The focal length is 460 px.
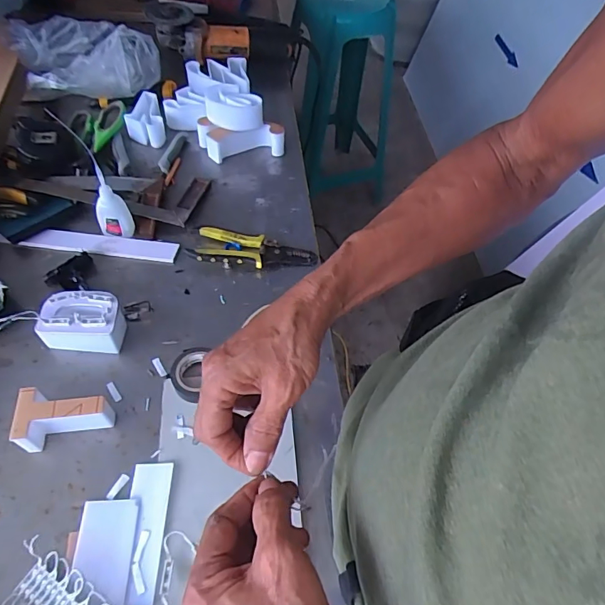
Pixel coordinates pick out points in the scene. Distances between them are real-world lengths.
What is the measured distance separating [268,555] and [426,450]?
0.106 meters

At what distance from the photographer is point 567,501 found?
20.7cm

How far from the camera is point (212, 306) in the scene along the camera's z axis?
58.1 centimetres

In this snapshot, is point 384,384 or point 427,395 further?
point 384,384

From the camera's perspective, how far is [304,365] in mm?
312

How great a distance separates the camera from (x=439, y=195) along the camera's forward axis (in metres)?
0.366

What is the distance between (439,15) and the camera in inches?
82.78

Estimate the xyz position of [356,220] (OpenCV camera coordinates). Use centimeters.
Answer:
(21.3, -32.4, 180.5)

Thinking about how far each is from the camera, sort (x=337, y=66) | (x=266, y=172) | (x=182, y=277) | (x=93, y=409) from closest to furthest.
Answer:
(x=93, y=409)
(x=182, y=277)
(x=266, y=172)
(x=337, y=66)

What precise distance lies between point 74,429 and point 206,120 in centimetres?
50.7

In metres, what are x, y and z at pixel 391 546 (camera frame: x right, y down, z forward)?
(0.051, 0.139, 0.263)

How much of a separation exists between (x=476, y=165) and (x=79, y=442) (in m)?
0.462

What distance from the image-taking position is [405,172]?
186.7cm

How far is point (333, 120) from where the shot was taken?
5.891ft

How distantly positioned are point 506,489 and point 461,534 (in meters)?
0.034

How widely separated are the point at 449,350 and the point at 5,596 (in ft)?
1.390

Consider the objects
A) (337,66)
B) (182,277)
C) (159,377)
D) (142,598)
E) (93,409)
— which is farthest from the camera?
(337,66)

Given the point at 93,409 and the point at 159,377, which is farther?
the point at 159,377

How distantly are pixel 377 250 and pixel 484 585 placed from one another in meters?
0.221

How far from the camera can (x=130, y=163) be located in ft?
2.312

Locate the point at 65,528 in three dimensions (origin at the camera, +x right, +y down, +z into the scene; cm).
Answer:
(-22.1, 21.0, 42.7)

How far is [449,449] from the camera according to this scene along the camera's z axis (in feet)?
0.801

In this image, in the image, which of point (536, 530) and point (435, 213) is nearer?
point (536, 530)
